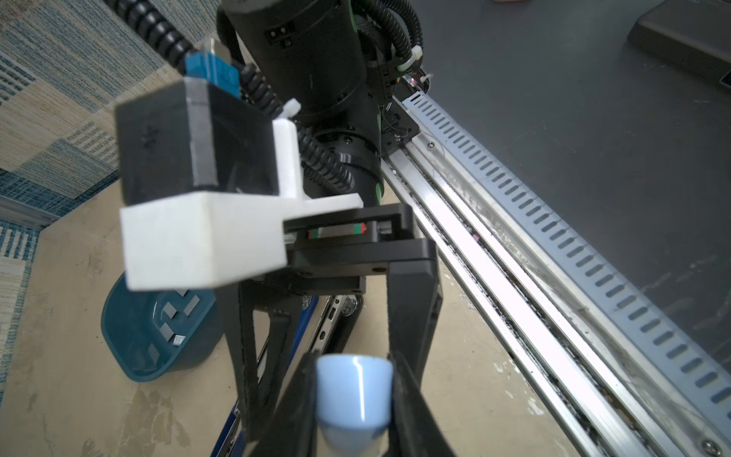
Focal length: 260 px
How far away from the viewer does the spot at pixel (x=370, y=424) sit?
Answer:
About 7.0 cm.
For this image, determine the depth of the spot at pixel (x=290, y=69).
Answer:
About 12.4 cm.
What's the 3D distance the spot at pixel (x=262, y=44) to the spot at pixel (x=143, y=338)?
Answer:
About 41.5 cm.
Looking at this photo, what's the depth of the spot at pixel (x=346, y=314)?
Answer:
About 30.3 cm.
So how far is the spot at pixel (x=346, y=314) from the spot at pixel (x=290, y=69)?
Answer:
About 24.9 cm.
